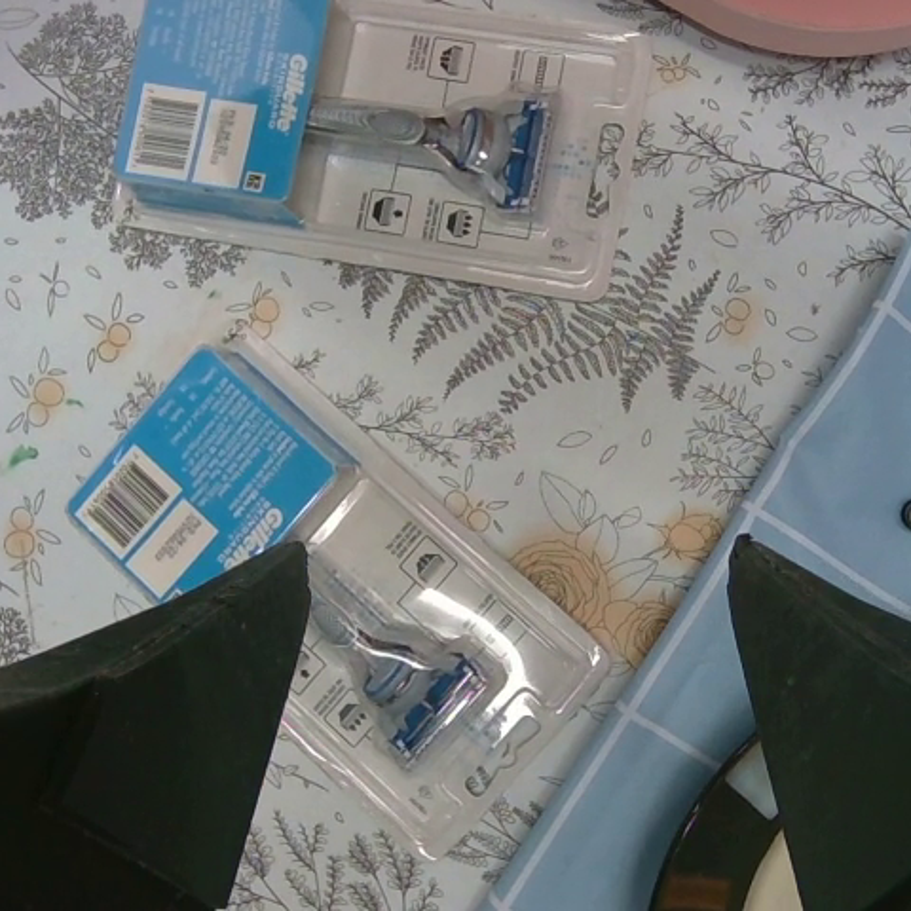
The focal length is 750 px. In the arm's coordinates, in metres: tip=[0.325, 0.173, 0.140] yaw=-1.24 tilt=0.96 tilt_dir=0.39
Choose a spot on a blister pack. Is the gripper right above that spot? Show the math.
Blister pack: pixel (441, 669)
Spot straight below the gripper: (551, 543)
Offset right in the image ≈ -0.040 m
Offset up in the image ≈ -0.045 m
Image right, in the arm's axes = (cos(yaw), sin(yaw)) = (cos(-1.24), sin(-1.24)) = (0.325, -0.946)
Image up, in the arm's axes = (-sin(yaw), cos(yaw)) = (0.946, 0.325)
Move = offset right · image right + offset up · image up = -0.040 · (0.325, -0.946) + (-0.045) · (0.946, 0.325) = (-0.056, 0.023) m
New position = tip + move = (0.325, 0.173) + (-0.056, 0.023) = (0.269, 0.196) m
Distance to move = √((-0.056)² + 0.023²) = 0.061 m
Lined up (within 0.02 m)? 0.061 ≥ 0.02, so no
